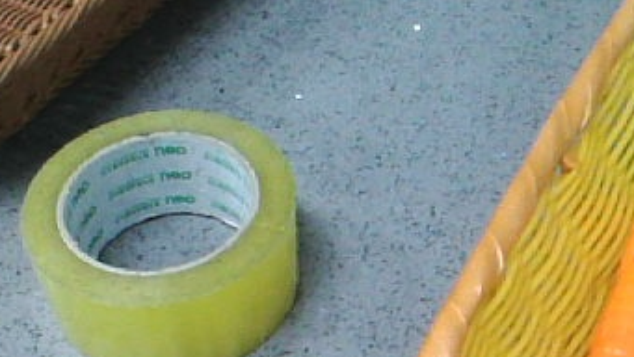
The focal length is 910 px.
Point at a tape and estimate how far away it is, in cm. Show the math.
Position in the image: (192, 318)
Edges: (25, 245), (296, 245)
Size in the image = 296 - 25 = 271 px
True size ≈ 10.6 cm
Distance = focal length * true size / size in the image = 910 * 10.6 / 271 = 35.6 cm
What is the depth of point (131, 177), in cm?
40.7
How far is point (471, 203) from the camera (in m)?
0.42
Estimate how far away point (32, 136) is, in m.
0.47
